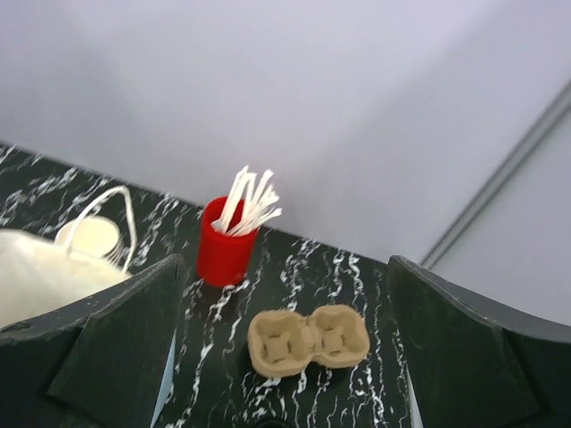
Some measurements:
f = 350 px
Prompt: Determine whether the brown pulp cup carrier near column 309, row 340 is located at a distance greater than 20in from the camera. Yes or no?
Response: yes

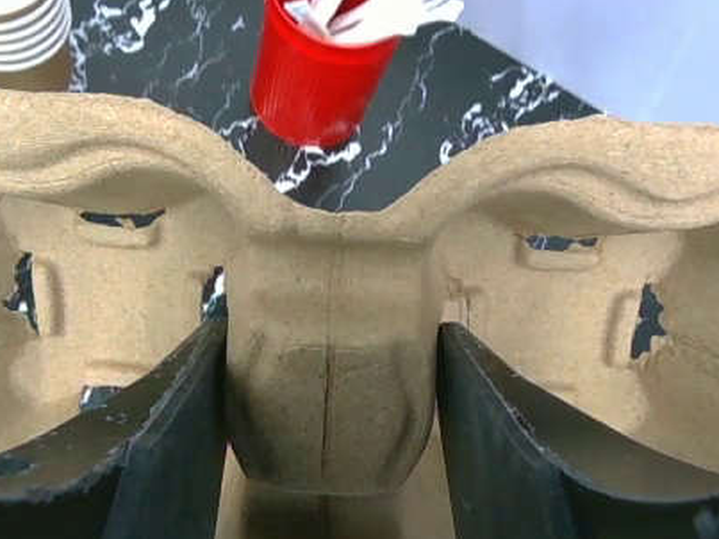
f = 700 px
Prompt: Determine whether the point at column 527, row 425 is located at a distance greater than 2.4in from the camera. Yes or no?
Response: yes

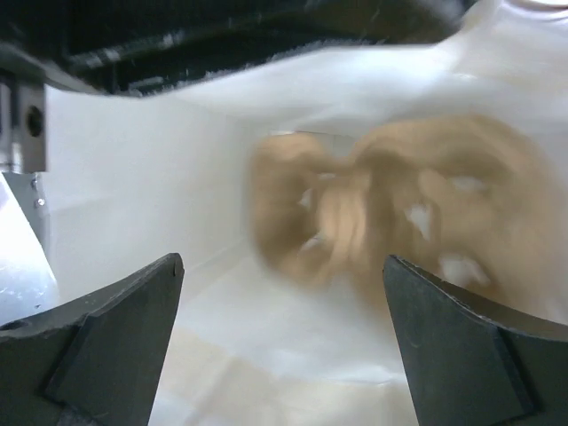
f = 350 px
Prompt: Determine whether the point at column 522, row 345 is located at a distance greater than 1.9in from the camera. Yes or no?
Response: yes

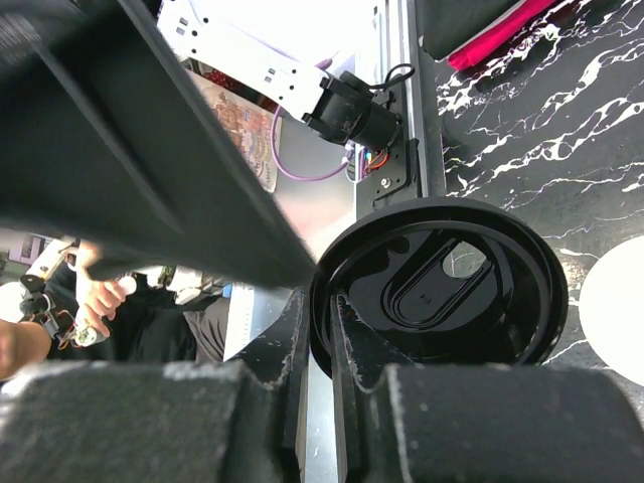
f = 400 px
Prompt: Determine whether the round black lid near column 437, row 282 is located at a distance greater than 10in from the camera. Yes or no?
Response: no

